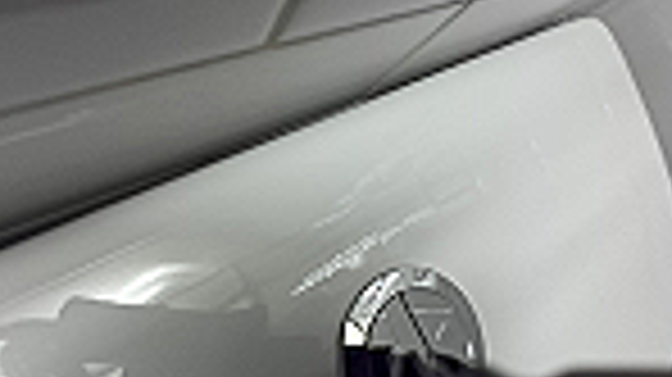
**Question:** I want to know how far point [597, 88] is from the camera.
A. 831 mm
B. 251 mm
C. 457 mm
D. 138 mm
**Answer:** B

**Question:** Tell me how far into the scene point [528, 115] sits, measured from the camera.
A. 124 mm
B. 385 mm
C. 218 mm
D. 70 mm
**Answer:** C

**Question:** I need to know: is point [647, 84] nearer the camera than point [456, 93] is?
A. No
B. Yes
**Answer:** A

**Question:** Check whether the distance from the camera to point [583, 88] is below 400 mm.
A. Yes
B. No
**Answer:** A

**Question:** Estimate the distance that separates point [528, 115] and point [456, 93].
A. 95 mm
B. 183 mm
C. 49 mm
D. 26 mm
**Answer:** C

